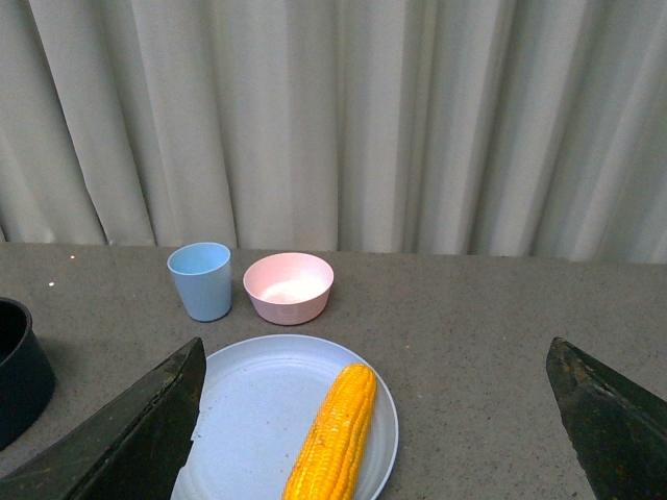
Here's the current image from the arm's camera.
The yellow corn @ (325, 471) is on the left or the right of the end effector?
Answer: left
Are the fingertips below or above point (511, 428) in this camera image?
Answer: above
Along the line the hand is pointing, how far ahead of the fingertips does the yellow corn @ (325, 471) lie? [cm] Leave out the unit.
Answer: 11.4
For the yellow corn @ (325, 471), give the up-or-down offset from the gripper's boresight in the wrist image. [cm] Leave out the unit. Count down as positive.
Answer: 23.1
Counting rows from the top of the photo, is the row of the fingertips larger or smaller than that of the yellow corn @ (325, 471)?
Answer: smaller
